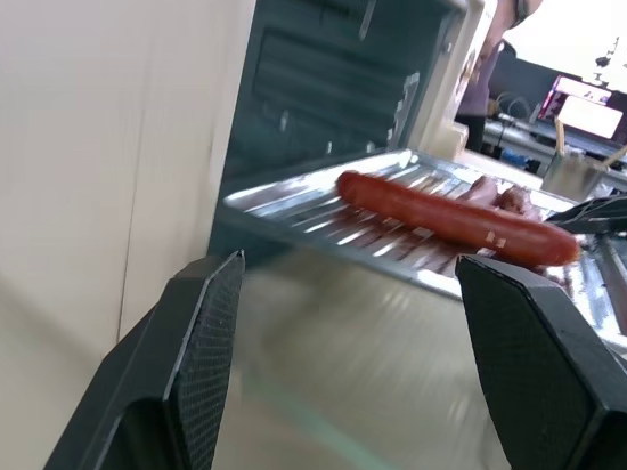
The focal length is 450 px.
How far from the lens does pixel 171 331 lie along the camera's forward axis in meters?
0.067

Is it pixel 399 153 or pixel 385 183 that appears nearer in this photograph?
pixel 385 183

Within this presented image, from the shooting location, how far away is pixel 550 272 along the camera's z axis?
0.817ft

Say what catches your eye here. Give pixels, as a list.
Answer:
- lit screen [593,108]

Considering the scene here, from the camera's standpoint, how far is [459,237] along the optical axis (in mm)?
244

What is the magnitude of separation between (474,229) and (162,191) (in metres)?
0.170

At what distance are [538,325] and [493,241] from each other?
18.1 cm

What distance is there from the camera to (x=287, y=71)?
1.294ft

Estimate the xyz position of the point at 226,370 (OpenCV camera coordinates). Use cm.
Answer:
(-1.6, 2.6, 8.5)

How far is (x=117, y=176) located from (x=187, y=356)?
0.090 m

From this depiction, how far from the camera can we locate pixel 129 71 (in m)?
0.124

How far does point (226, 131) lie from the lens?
0.411 feet

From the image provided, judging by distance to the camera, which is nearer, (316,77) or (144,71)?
(144,71)

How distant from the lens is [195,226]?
0.451 ft

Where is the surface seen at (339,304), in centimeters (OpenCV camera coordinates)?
(1.6, 4.3, 27.9)

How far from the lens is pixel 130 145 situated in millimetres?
132

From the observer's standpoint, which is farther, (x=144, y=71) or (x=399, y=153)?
(x=399, y=153)

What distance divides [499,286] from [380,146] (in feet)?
1.033
